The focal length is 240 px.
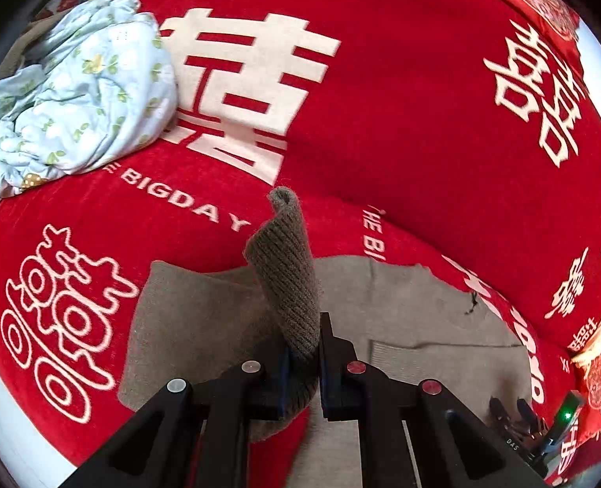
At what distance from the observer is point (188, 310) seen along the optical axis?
0.196 metres

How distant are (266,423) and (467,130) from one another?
40.8 centimetres

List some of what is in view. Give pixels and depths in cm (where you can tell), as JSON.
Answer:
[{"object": "ribbed sleeve cuff", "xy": [287, 264], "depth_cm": 8.2}, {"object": "crumpled pale-blue floral cloth", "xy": [79, 92]}]

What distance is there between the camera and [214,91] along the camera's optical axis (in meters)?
0.323

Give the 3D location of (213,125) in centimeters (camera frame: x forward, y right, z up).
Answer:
(37.1, -15.2, 21.0)

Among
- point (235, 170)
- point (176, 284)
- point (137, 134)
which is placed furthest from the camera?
point (235, 170)

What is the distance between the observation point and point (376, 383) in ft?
0.214

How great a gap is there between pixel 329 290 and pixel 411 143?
0.776 ft

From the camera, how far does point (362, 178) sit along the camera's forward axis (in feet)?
1.150

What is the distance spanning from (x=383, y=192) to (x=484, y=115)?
21.6cm

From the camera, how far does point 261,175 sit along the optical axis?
0.395m

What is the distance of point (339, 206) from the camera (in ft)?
1.298

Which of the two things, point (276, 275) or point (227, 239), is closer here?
point (276, 275)

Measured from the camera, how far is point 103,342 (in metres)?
0.150

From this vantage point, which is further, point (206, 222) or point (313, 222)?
point (313, 222)

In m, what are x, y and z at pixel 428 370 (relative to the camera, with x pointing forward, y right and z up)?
(0.218, 0.144, -0.140)

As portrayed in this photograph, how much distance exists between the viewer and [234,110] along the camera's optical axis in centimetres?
33.6

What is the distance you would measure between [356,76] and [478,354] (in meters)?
0.447
